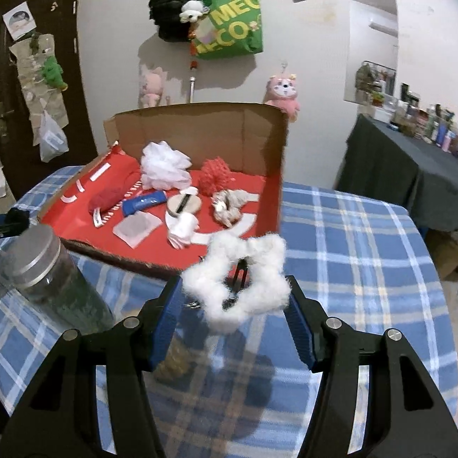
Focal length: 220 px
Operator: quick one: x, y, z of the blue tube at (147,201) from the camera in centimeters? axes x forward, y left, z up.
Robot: (32.9, 13.3, 3.8)
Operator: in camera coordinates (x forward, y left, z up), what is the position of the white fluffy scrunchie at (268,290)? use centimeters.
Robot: (10.2, -1.8, -3.2)
